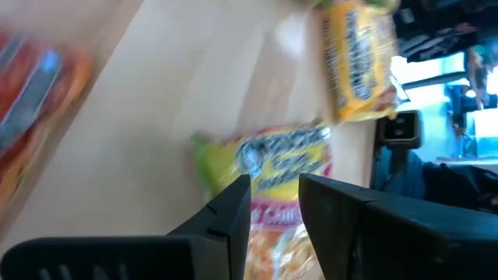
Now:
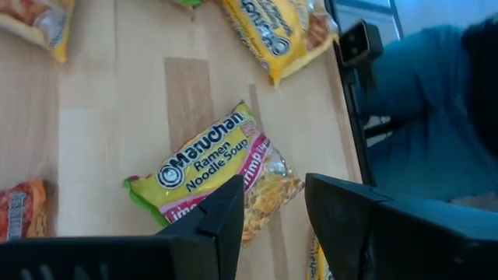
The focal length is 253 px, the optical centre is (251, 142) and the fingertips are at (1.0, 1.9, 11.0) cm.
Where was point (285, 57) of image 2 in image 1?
[361, 104]
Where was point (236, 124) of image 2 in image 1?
[319, 141]
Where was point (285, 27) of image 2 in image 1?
[371, 79]
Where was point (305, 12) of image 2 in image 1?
[387, 78]
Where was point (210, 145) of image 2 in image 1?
[291, 148]
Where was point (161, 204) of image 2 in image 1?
[225, 180]
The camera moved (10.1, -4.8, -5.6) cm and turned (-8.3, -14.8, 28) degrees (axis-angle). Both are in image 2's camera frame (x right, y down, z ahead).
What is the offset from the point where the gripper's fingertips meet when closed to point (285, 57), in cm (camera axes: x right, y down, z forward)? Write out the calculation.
In image 1: (361, 104)
Lens distortion: small
With the camera's turn undone = (361, 104) rotated by (8.3, 14.8, -28) degrees = (407, -18)
Parallax in x = 407 − 285 = 122 px
Pixels from centre = 407 − 251 = 156 px
Depth = (focal length × move right − pixels from centre × move ahead) ÷ parallax = (253 × 10.1 − 156 × (-5.6)) ÷ 122 = (2555.3 − (-873.6)) ÷ 122 = 3428.9 ÷ 122 = 28.1 cm
Right of the camera = (x − centre x) × depth ÷ focal length = (285 − 251) × 28.1 ÷ 253 = 3.8 cm
Down from the camera = (y − centre y) × depth ÷ focal length = (57 − 142) × 28.1 ÷ 253 = -9.4 cm
Offset = (right, down, depth) − fingertips = (3.8, -9.4, 28.1) − (1.0, 1.9, 11.0) = (2.8, -11.3, 17.1) cm
Between the fingers? no
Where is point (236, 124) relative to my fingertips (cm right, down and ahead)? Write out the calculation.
In image 1: (319, 141)
Lens distortion: small
With the camera's turn undone = (319, 141) rotated by (8.3, 14.8, -28) degrees = (376, 50)
Parallax in x = 376 − 236 = 140 px
Pixels from centre = 376 − 251 = 125 px
Depth = (focal length × move right − pixels from centre × move ahead) ÷ parallax = (253 × 10.1 − 125 × (-5.6)) ÷ 140 = (2555.3 − (-700)) ÷ 140 = 3255.3 ÷ 140 = 23.3 cm
Right of the camera = (x − centre x) × depth ÷ focal length = (236 − 251) × 23.3 ÷ 253 = -1.4 cm
Down from the camera = (y − centre y) × depth ÷ focal length = (124 − 142) × 23.3 ÷ 253 = -1.7 cm
Offset = (right, down, depth) − fingertips = (-1.4, -1.7, 23.3) − (1.0, 1.9, 11.0) = (-2.4, -3.6, 12.3) cm
Between the fingers? no
